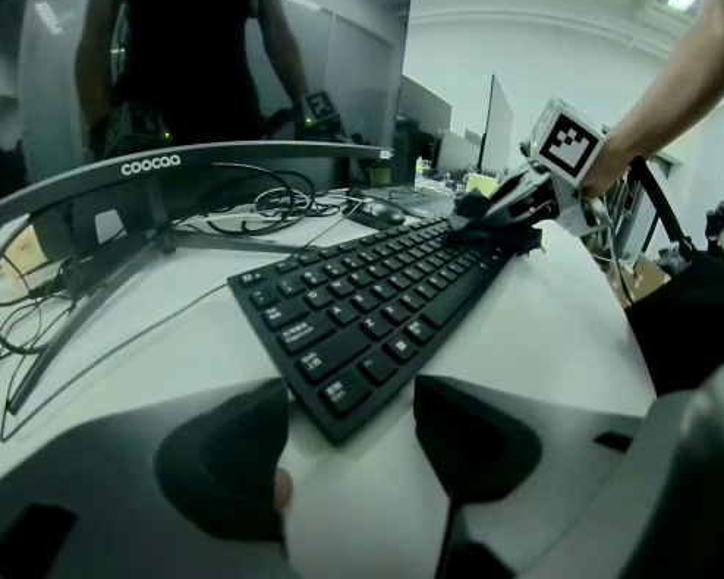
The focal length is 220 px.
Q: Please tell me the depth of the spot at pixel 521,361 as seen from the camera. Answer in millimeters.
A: 139
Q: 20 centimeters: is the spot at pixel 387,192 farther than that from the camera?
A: Yes.
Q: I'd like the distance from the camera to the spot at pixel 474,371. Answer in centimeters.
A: 13.1
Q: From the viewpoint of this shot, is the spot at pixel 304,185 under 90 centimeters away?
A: Yes.
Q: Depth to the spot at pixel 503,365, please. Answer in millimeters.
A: 135
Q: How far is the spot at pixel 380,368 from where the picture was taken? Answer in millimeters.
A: 109
